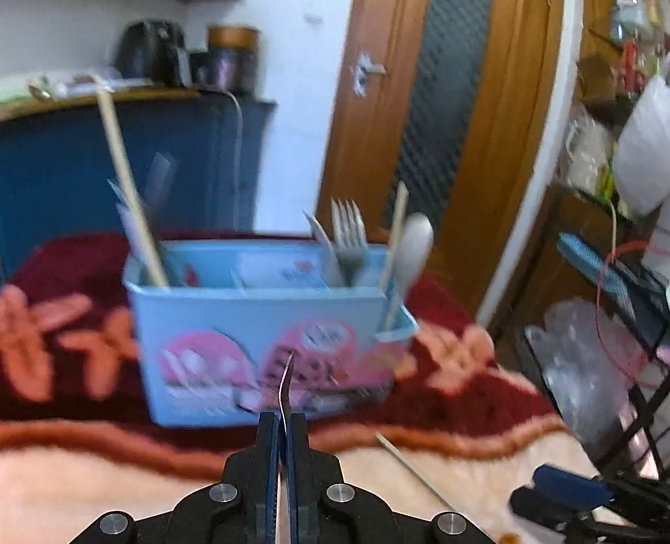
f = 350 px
Checking point column 93, row 279 against point column 139, row 49, the one with less depth is point column 93, row 279.
The depth of point column 350, row 425 is 24.3 centimetres.
Relative to the camera, point column 48, row 250 is deeper than point column 498, row 393 by 5.1 centimetres.
Measured from the camera, point column 530, row 269 is 63.6 centimetres away.
From where the picture was taken, point column 176, row 80 is about 97.7 centimetres away.
The estimated distance from point column 498, row 393 to point column 350, row 425 is 16.5 centimetres.
